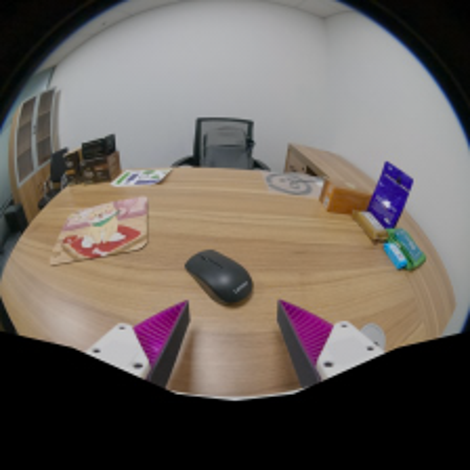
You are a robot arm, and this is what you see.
Input: In this image, is the dark grey mouse located at 223,278 narrower than 10 centimetres?
A: No
B: Yes
Output: B
